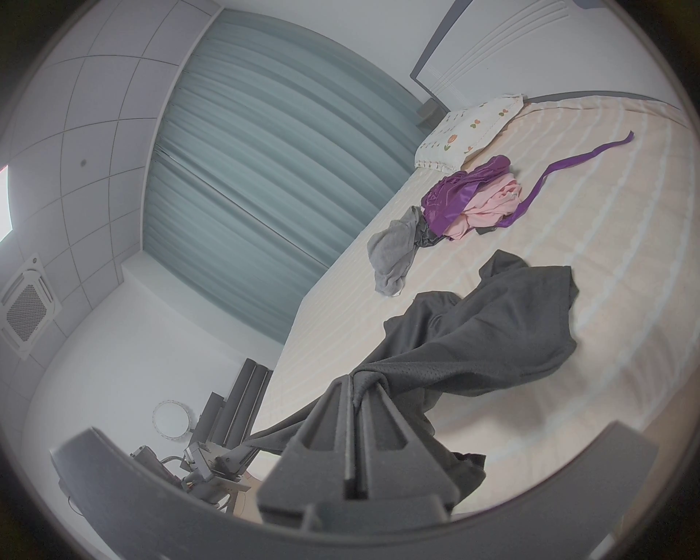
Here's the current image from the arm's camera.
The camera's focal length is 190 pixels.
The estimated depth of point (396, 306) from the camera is 0.51 m.
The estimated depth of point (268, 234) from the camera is 1.80 m.
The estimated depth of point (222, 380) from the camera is 2.14 m.
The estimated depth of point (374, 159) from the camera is 1.38 m.
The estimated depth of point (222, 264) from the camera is 2.04 m.
